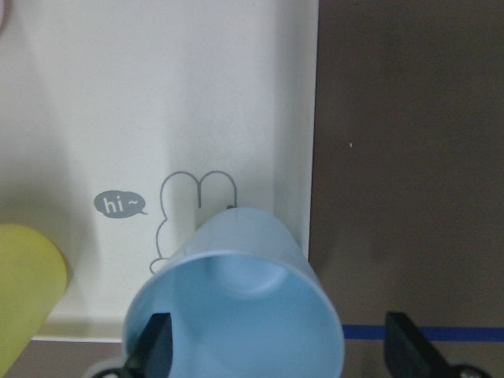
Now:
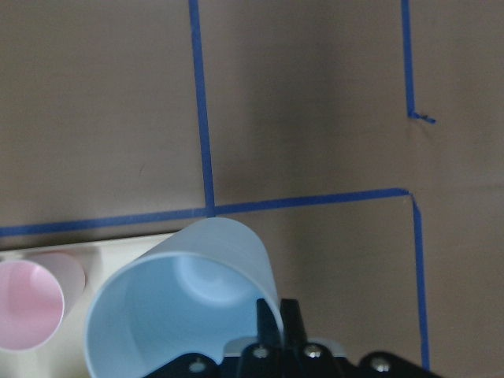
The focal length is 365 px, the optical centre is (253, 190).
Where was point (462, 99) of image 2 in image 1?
out of view
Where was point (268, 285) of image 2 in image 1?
moved
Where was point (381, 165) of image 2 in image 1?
out of view
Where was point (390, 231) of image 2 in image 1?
out of view
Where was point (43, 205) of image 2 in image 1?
out of view
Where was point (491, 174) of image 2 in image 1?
out of view
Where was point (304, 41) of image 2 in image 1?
out of view
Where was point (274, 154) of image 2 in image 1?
out of view
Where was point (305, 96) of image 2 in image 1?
out of view
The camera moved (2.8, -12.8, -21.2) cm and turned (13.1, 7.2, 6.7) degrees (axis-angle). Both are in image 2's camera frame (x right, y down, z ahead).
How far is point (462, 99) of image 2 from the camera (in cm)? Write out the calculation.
Match in image 1: out of view, so can't triangulate
Estimated depth ≈ 43.5 cm
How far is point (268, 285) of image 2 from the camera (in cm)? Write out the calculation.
Match in image 1: it moved, so can't triangulate
Estimated depth ≈ 15.1 cm
